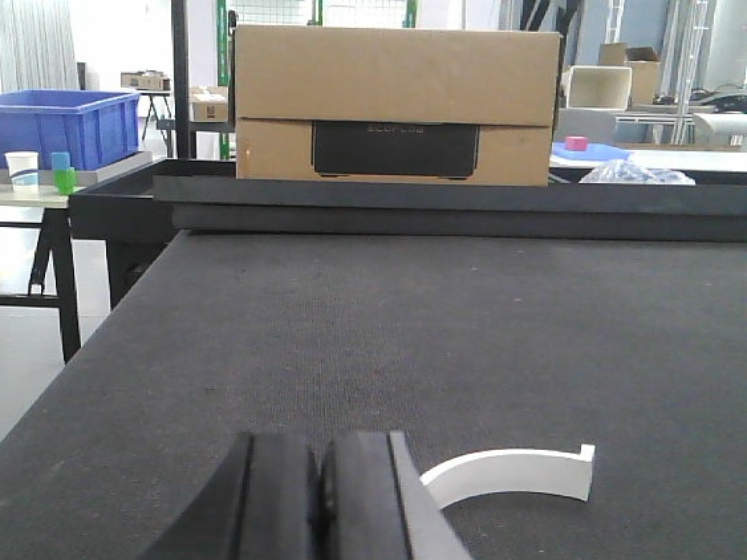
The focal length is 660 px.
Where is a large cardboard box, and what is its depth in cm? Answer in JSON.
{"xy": [396, 80], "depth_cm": 90.4}
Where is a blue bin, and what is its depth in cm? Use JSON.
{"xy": [43, 125], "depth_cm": 139.3}
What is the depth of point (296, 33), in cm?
90.8
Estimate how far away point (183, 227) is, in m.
0.929
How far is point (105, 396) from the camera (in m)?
0.483
